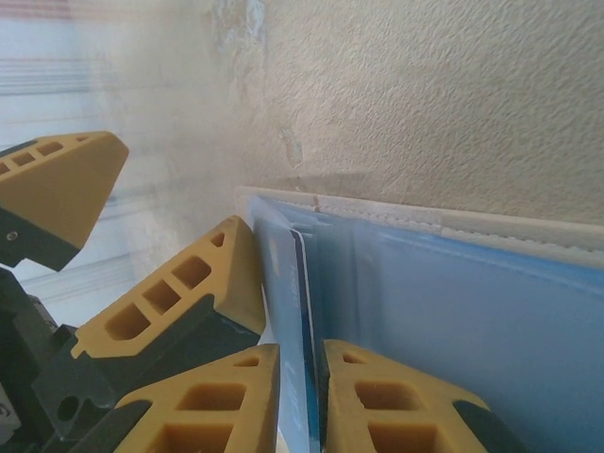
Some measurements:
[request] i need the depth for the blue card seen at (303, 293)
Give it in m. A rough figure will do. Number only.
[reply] 0.11
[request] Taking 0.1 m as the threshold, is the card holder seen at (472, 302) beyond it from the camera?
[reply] nope
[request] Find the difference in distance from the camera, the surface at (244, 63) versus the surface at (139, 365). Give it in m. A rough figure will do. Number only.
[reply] 0.03
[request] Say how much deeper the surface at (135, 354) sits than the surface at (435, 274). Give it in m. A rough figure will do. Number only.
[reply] 0.02
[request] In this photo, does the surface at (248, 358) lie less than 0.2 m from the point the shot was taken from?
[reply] yep
